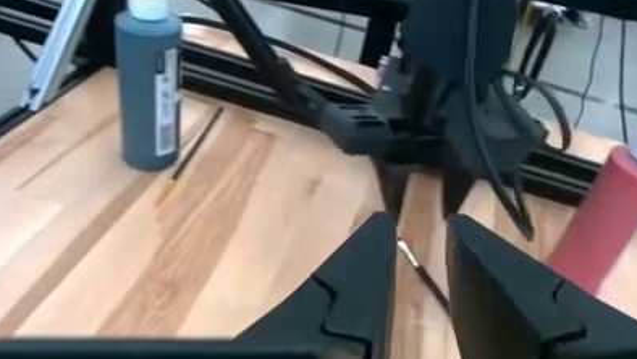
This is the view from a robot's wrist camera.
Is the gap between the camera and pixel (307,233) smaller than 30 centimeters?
No.

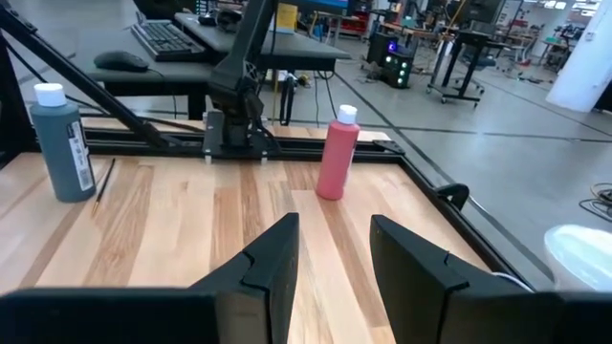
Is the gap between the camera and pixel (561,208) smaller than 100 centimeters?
No.

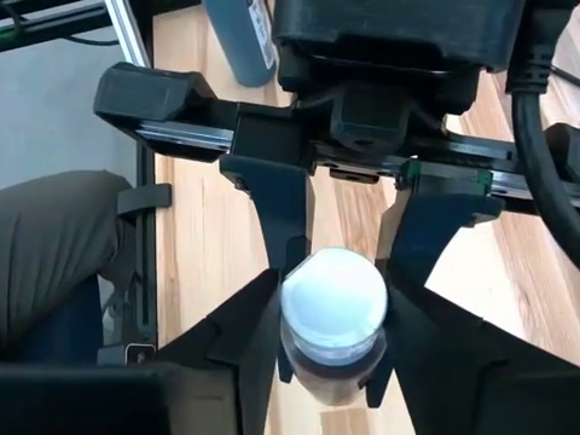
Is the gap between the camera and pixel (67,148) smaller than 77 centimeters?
No.

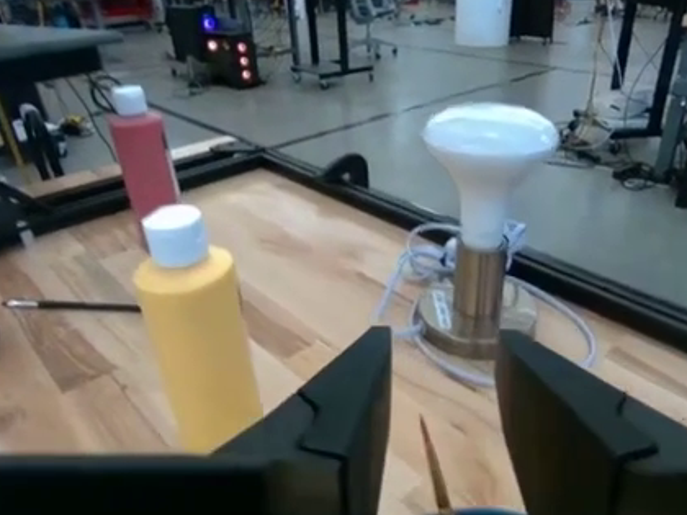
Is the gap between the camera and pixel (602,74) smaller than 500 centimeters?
Yes.

